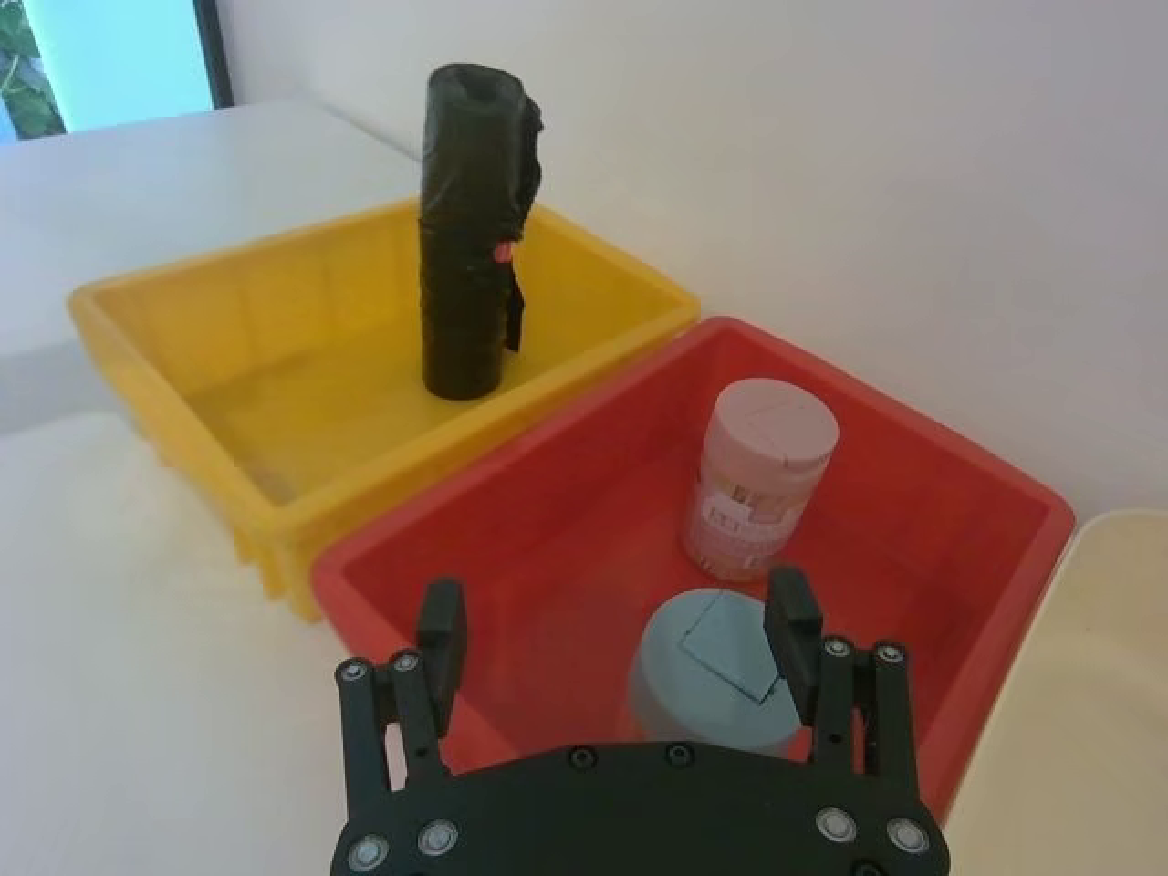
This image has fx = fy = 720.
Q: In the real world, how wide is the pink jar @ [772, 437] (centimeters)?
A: Just about 4.4 centimeters.
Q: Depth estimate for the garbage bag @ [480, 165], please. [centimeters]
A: 29.9 centimeters, roughly.
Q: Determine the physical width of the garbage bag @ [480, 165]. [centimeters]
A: Roughly 4.6 centimeters.
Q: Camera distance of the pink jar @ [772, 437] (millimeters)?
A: Roughly 273 millimeters from the viewpoint.
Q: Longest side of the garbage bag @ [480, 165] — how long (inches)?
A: I'd guess 6.4 inches.
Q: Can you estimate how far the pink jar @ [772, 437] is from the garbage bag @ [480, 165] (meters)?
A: It comes to 0.164 meters.
